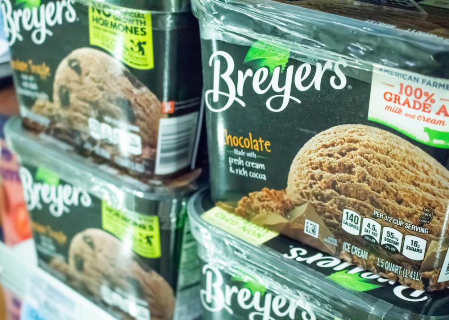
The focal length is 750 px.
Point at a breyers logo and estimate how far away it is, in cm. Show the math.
Position in the image: (353, 271)
Endpoints: (289, 251), (427, 299)
Size in the image = sqrt((427 - 289)**2 + (299 - 251)**2) = 146 px
Actual size ~ 9.4 cm
Distance = focal length * actual size / size in the image = 750 * 9.4 / 146 = 48.3 cm
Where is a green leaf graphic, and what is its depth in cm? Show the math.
Position in the image: (353, 281)
Endpoints: (329, 275), (381, 286)
Size in the image = sqrt((381 - 329)**2 + (286 - 275)**2) = 53 px
Actual size ~ 3.3 cm
Distance = focal length * actual size / size in the image = 750 * 3.3 / 53 = 46.7 cm
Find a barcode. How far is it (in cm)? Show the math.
Position in the image: (176, 143)
Endpoints: (164, 174), (186, 114)
Size in the image = sqrt((186 - 164)**2 + (174 - 114)**2) = 64 px
Actual size ~ 4.7 cm
Distance = focal length * actual size / size in the image = 750 * 4.7 / 64 = 55.1 cm
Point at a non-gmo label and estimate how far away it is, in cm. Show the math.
Position in the image: (238, 226)
Endpoints: (205, 213), (271, 238)
Size in the image = sqrt((271 - 205)**2 + (238 - 213)**2) = 71 px
Actual size ~ 5.0 cm
Distance = focal length * actual size / size in the image = 750 * 5.0 / 71 = 52.8 cm
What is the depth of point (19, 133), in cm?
64.1
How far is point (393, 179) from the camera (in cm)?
44.5
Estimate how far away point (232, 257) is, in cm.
51.8
